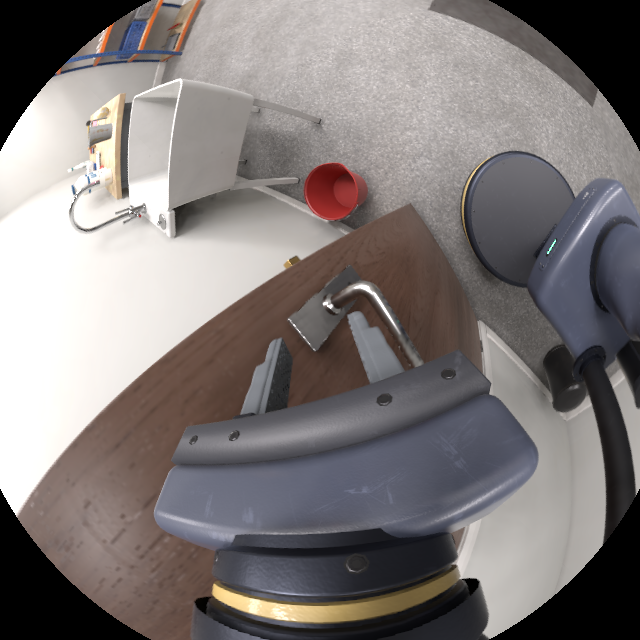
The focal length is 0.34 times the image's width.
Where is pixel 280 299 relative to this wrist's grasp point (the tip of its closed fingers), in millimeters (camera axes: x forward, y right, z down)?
(52, -37, -33)

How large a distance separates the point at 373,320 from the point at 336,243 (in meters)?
0.125

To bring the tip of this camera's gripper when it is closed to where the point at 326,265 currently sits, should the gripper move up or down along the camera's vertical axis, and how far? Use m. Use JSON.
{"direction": "up", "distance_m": 0.083}

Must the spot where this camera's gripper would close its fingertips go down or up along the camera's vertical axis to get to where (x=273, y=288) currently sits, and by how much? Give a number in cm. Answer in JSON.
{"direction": "up", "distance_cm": 4.3}

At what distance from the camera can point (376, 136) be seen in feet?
2.669

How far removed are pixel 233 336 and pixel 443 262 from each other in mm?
988

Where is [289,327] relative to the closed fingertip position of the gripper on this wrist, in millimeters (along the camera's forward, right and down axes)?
(47, -28, -6)

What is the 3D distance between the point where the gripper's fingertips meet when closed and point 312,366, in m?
0.058

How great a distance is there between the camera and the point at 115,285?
458 mm

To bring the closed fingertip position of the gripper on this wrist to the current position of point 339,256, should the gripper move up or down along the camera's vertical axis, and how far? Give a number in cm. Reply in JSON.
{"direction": "up", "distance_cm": 10.3}

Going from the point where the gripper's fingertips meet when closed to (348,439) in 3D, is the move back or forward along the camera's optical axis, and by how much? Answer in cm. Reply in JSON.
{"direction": "back", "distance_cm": 10.6}

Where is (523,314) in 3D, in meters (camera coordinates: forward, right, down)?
(0.879, 1.187, -0.032)

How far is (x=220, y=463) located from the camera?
5.4cm

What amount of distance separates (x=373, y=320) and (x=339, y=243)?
126 mm

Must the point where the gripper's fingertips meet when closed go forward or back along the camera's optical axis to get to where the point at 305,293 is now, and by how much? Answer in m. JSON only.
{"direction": "forward", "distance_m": 0.076}

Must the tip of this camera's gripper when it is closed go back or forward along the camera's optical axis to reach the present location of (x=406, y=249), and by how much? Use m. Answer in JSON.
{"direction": "forward", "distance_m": 0.375}

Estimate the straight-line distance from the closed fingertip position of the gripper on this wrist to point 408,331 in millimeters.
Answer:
258

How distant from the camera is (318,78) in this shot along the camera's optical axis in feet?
2.260

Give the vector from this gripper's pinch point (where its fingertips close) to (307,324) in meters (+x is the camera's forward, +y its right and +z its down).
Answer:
(0.056, -0.011, -0.008)

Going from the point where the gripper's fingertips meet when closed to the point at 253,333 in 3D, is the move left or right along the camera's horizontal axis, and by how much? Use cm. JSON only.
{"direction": "left", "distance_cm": 5.5}
